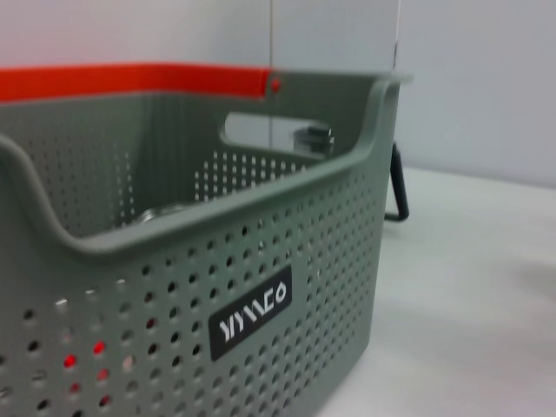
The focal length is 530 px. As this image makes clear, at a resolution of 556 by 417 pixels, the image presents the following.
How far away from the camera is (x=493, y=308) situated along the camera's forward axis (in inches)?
18.03

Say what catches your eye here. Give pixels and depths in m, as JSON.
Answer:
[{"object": "bin", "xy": [218, 287], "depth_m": 0.210}]

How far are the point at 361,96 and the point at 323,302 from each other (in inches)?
6.30

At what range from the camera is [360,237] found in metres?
0.32

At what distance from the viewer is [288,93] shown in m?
0.41

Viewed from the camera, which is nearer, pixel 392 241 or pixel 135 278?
pixel 135 278

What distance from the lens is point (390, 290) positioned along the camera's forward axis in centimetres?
48.6

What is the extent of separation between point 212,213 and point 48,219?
0.06 m

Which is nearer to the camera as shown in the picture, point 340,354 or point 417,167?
point 340,354

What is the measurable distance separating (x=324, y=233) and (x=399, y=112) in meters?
0.74

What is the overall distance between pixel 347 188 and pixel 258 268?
0.08 m

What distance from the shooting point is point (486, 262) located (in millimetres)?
551

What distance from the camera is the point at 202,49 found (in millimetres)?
543

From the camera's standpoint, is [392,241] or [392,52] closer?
[392,241]

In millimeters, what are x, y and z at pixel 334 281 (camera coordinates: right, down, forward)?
(34, 38, 294)

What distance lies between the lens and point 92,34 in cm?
44.7

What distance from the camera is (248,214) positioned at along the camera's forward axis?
0.702 ft

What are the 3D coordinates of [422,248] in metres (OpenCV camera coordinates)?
(0.166, 0.041, 0.585)
